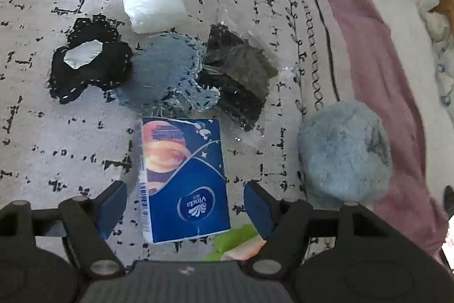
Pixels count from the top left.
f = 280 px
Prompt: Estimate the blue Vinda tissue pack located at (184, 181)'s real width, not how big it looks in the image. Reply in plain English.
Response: Around 4.9 cm, I'd say.

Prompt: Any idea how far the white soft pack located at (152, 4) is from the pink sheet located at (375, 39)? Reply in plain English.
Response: I get 30.1 cm.

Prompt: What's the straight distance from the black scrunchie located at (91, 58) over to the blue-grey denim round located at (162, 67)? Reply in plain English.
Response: My estimate is 4.4 cm.

